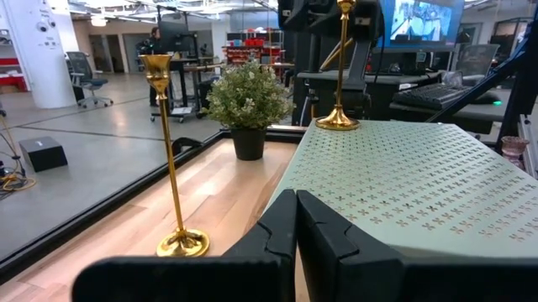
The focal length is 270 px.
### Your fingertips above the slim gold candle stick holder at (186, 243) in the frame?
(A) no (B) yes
B

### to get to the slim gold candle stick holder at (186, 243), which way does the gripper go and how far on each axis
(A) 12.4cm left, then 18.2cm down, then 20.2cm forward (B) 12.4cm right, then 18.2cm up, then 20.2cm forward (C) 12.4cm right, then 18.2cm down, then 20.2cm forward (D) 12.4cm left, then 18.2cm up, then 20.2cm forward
A

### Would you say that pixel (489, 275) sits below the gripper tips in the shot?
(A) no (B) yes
B

